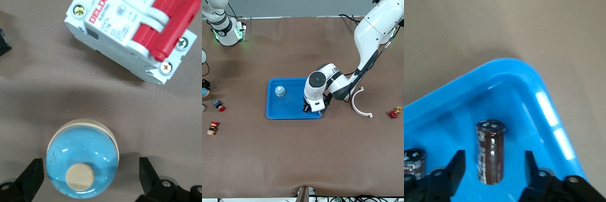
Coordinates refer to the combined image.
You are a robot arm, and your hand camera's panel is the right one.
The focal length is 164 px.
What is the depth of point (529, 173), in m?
0.12
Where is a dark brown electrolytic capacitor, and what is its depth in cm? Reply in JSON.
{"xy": [490, 151], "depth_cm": 16.4}
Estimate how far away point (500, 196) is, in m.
0.20
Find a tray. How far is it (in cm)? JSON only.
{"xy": [516, 69], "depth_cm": 13.5}
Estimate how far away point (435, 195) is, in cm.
8.5
